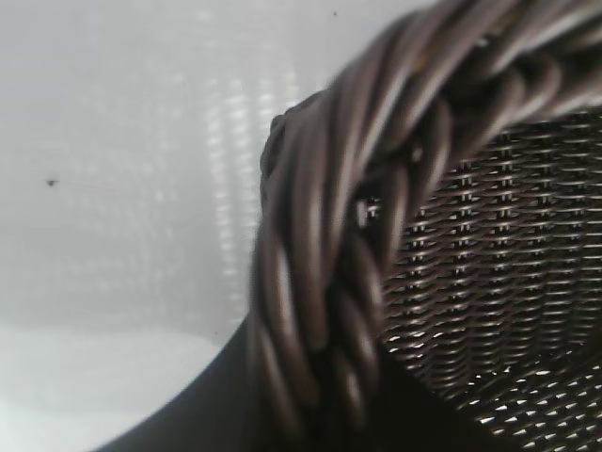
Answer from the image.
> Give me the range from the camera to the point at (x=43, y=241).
The camera is 19.0cm from the point at (x=43, y=241).
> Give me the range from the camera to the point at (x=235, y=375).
The camera is 8.2cm from the point at (x=235, y=375).
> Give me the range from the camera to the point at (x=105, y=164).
The camera is 19.1cm from the point at (x=105, y=164).
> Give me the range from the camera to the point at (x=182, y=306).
The camera is 21.4cm from the point at (x=182, y=306).
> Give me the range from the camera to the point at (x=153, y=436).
The camera is 6.3cm from the point at (x=153, y=436).
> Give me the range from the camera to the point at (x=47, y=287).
The camera is 19.4cm from the point at (x=47, y=287).
